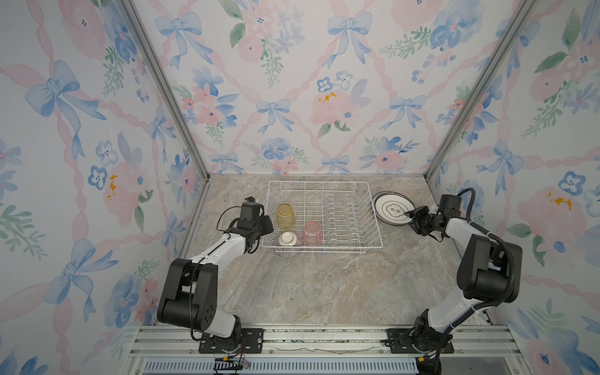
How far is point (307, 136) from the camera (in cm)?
108.9
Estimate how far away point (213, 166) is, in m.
1.220
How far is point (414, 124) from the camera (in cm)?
104.0
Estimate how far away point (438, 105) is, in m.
0.965
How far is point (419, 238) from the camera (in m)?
1.001
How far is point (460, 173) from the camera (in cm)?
102.2
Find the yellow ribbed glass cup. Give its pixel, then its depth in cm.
(286, 219), 94.6 cm
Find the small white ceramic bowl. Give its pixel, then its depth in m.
(286, 238), 0.909 m
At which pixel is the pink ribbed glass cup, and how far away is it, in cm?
(312, 234), 87.6 cm
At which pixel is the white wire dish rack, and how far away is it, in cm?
(314, 217), 106.3 cm
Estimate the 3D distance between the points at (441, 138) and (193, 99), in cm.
110.7
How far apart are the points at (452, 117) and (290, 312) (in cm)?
103.6
